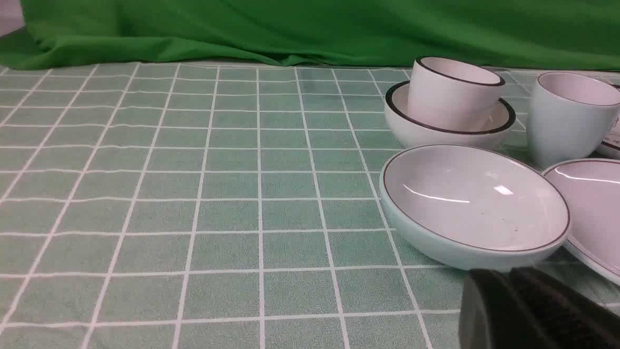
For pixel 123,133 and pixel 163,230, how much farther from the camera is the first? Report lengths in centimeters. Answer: 10.8
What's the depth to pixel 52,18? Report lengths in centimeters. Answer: 56.6
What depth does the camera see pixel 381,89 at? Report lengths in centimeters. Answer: 56.7
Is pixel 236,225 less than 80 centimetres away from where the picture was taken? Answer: yes
